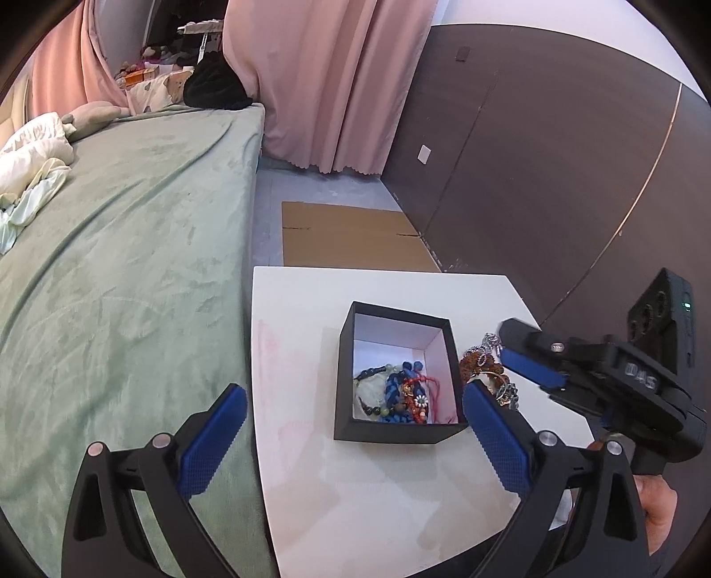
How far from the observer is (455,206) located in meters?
1.09

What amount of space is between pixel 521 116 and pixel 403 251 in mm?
808

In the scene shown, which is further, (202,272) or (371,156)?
(371,156)

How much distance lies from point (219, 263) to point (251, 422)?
0.702 feet

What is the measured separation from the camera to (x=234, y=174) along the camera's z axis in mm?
510

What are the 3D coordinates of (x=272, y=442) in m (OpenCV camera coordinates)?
(-0.071, 0.118, 0.205)

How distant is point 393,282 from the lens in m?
0.38

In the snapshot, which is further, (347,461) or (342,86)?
(342,86)

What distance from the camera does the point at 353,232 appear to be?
4.122ft

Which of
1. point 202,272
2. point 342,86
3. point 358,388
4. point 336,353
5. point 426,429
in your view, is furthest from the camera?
point 342,86

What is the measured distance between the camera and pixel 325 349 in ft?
0.93

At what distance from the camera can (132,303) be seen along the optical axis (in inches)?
9.63

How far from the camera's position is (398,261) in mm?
1185

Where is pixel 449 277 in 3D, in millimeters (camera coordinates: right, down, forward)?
(153, -44, 425)

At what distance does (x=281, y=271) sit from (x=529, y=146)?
906mm

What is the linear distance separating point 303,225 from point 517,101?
3.501ft

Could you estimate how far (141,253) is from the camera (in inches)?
11.71

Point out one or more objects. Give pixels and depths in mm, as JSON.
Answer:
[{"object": "black box", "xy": [397, 433], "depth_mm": 204}, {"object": "white worktop", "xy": [378, 498], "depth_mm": 192}]
